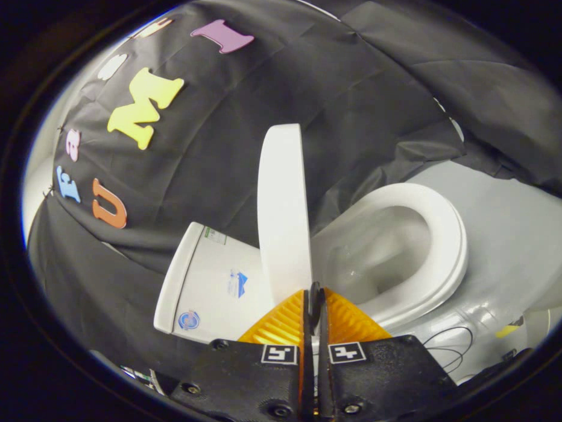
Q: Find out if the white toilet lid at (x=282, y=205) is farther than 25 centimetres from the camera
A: No.
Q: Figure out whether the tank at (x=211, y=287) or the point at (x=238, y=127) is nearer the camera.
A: It's the tank at (x=211, y=287).
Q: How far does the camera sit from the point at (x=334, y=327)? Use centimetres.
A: I'd estimate 9 centimetres.
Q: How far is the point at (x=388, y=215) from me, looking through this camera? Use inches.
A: 16 inches or so.
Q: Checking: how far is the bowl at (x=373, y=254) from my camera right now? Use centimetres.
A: Somewhere near 49 centimetres.
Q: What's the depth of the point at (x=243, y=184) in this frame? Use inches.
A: Around 37 inches.
